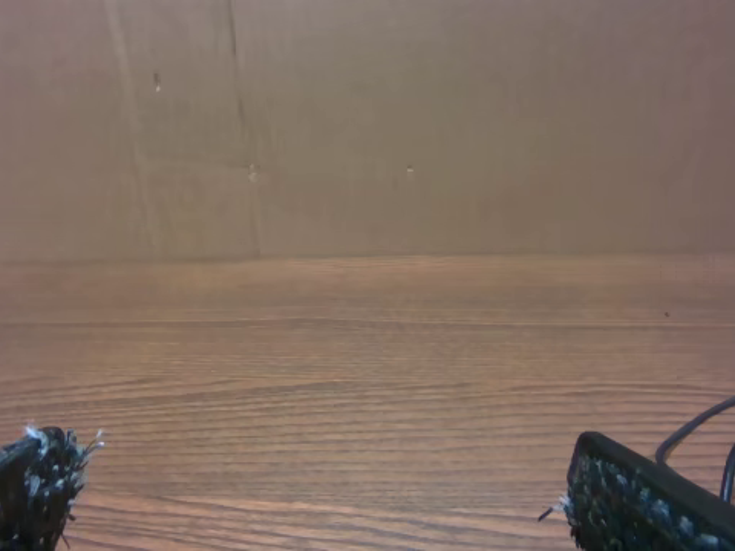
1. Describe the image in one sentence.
A bare wood-grain surface meets a plain brown panel at the back, with two dark, bristly gripper fingers at the lower corners and a dark cable at the right edge.
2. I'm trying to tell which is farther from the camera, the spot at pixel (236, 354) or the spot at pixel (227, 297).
I'd go with the spot at pixel (227, 297).
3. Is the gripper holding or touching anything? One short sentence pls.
The gripper isn't holding anything; its fingers are apart with nothing between them.
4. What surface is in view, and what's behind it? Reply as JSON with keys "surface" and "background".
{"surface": "brown wood-grain surface", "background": "plain brown panel"}
